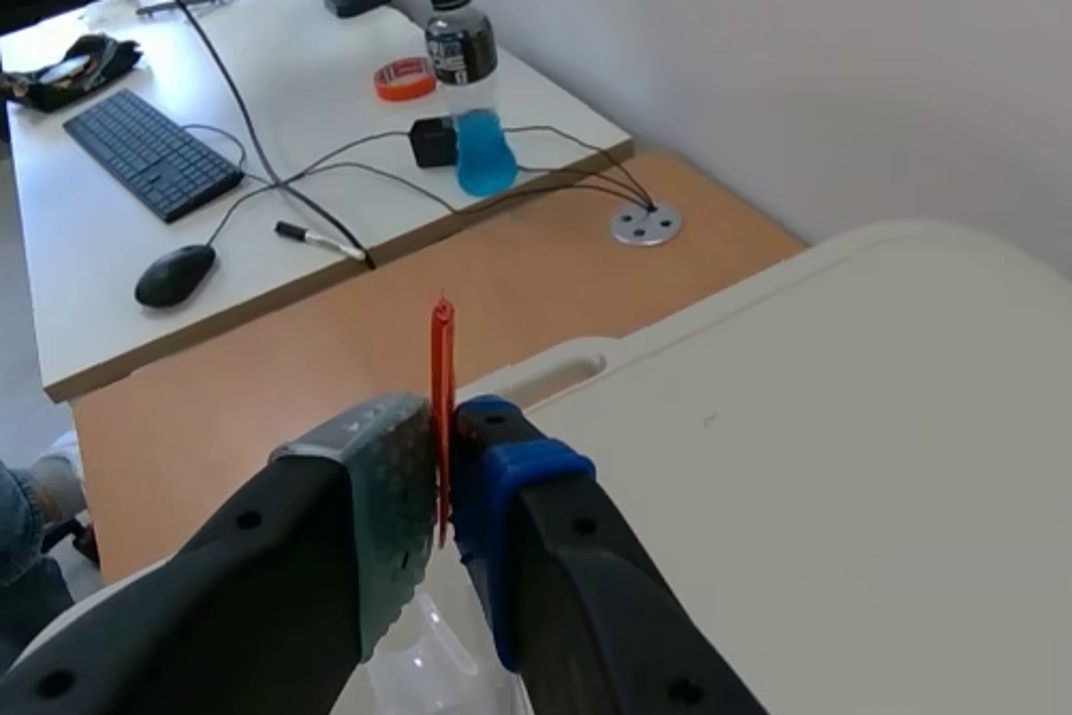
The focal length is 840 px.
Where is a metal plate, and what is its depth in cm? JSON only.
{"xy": [641, 227], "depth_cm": 87.3}
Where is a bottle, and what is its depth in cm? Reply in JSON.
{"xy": [460, 39], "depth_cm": 81.6}
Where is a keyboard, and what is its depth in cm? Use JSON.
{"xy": [161, 163], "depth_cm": 108.9}
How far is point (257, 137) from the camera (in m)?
1.124
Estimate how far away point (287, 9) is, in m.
1.446
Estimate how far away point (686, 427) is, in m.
0.396
